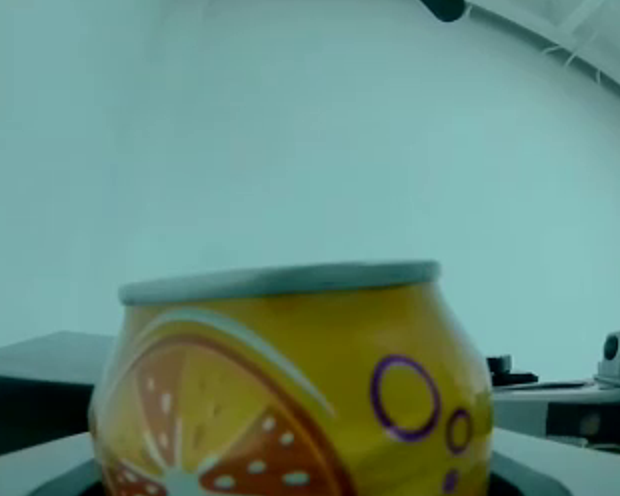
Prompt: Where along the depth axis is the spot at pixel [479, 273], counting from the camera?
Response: Roughly 103 cm.

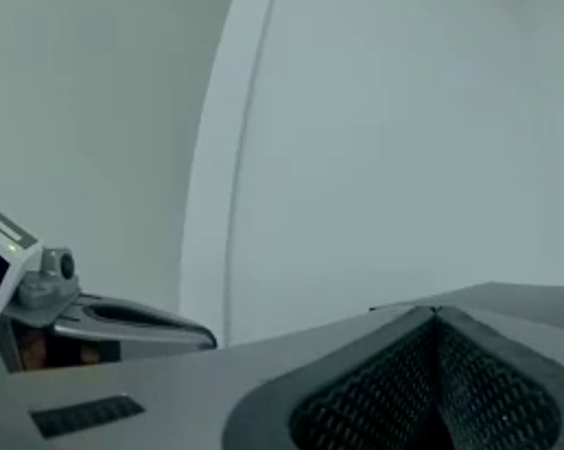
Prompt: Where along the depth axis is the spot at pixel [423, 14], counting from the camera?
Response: Roughly 84 cm.

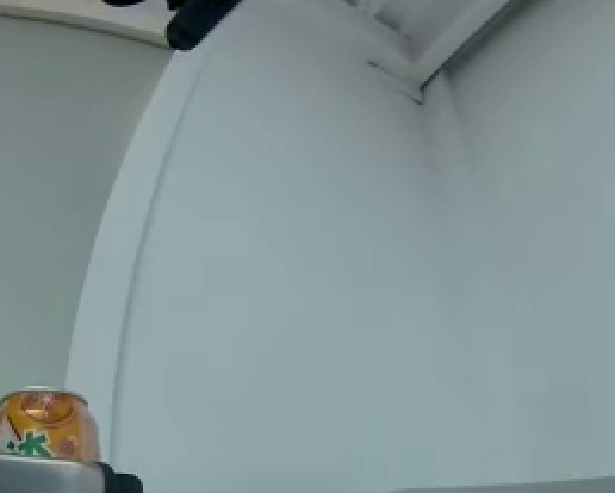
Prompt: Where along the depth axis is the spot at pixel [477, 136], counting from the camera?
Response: Roughly 134 cm.

